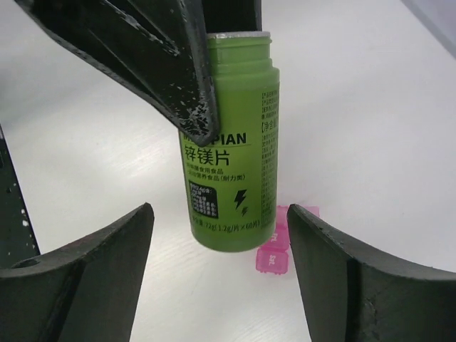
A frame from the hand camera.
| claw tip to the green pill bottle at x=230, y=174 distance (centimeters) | 3.2 |
